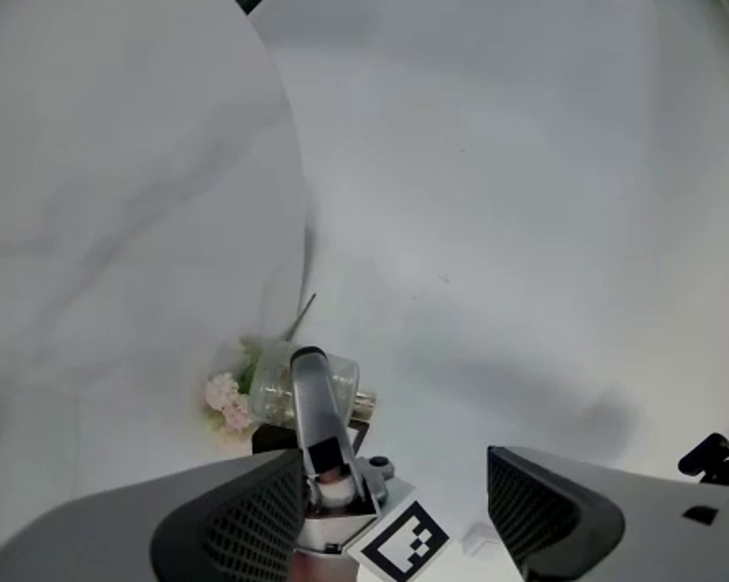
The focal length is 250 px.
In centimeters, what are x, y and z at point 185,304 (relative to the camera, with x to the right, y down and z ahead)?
(-17.0, 0.8, 21.9)

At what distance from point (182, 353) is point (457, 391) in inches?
16.95

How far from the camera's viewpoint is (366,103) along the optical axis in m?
0.483

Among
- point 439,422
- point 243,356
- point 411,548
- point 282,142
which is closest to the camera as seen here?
point 411,548

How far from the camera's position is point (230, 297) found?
0.270 metres

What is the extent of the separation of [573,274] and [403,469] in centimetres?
53.2

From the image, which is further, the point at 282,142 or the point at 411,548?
the point at 282,142

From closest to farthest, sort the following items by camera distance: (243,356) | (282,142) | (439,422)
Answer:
(282,142) < (243,356) < (439,422)

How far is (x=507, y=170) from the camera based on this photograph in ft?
1.353

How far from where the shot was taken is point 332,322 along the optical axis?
1.576 ft

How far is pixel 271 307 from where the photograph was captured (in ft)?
1.155

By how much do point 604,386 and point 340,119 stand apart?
0.796m

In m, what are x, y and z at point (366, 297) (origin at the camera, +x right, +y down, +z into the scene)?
(0.004, 0.012, 0.467)

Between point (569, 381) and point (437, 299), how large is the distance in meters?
0.322

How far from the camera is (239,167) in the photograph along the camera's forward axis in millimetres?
215

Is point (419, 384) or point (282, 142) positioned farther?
point (419, 384)

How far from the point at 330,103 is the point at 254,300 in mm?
468

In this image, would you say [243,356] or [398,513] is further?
[243,356]

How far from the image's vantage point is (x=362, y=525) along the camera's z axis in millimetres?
118

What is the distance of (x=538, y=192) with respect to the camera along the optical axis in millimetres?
396

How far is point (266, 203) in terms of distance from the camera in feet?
0.871

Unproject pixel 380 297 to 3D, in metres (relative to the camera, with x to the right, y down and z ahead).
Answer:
(0.028, 0.012, 0.461)

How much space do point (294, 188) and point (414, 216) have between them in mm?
236
